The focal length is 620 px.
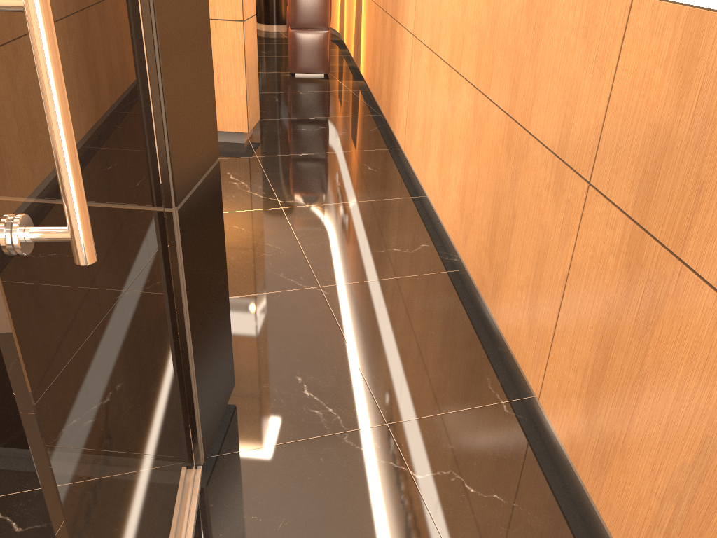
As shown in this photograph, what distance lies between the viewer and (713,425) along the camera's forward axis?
132 centimetres

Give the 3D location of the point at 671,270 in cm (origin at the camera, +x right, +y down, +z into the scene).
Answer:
(73, 0, 145)

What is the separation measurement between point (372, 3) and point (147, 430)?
5710mm

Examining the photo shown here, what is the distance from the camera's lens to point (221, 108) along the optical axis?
4835mm

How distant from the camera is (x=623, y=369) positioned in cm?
167

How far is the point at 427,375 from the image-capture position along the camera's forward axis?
250 centimetres

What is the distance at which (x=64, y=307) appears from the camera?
2.74ft

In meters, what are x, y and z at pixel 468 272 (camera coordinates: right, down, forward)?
(0.58, 0.02, 3.26)

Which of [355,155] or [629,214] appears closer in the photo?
[629,214]

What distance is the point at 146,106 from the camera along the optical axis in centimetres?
136

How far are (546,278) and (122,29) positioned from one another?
60.9 inches

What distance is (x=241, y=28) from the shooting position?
14.9 ft

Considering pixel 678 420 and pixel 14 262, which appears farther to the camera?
pixel 678 420

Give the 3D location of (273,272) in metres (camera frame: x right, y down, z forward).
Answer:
(-0.44, 0.02, 3.19)

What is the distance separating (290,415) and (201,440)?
0.41 metres

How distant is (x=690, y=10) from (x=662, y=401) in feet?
2.94

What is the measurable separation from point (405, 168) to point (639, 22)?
10.2 ft

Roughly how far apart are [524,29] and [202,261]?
57.8 inches

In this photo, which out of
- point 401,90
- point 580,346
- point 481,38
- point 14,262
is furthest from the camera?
point 401,90

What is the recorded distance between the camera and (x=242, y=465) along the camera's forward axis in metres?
2.05

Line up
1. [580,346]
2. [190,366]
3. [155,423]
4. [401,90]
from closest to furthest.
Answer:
[155,423]
[190,366]
[580,346]
[401,90]

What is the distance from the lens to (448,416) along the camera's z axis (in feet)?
7.53

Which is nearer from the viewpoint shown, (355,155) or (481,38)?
(481,38)
